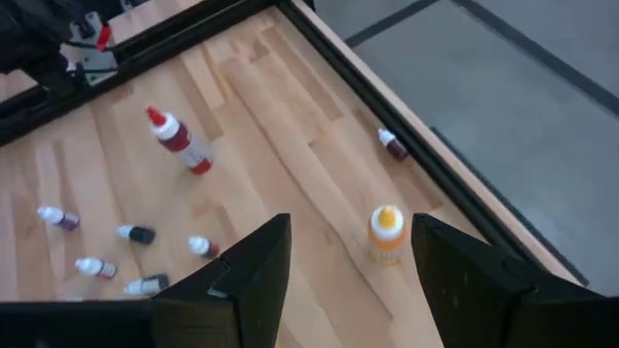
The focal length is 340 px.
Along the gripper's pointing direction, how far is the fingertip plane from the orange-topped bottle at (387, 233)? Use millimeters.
around 146 millimeters
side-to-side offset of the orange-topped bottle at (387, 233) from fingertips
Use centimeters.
right 3.9 centimeters
